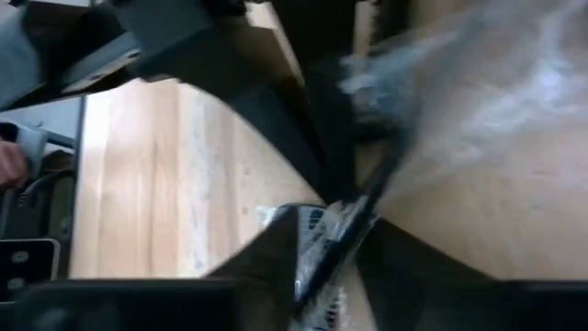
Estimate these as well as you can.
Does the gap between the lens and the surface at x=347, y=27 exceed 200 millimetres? Nope.
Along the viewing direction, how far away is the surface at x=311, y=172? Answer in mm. 104 millimetres.
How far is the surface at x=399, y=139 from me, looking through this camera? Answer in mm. 96 millimetres.
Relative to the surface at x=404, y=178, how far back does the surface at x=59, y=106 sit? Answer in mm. 186 millimetres.
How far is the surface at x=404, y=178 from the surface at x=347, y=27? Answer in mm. 48 millimetres.
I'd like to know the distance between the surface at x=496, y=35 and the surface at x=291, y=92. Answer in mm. 63 millimetres.
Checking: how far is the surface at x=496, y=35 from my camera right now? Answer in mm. 87 millimetres.
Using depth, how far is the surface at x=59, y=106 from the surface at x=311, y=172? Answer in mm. 295 millimetres.
